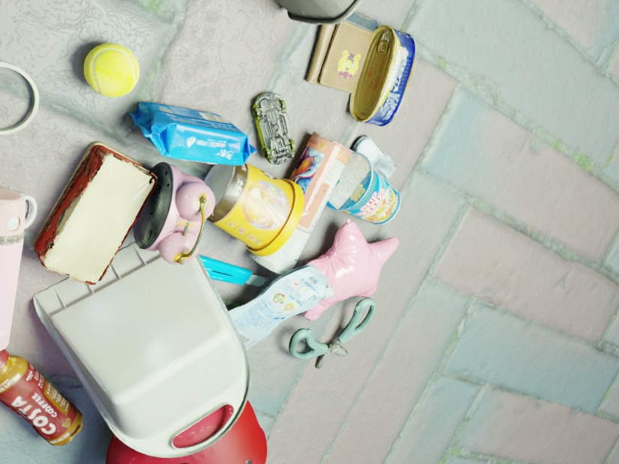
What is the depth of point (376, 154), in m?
1.093
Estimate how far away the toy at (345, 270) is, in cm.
112.7
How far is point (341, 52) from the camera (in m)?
0.996
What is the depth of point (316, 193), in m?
1.004
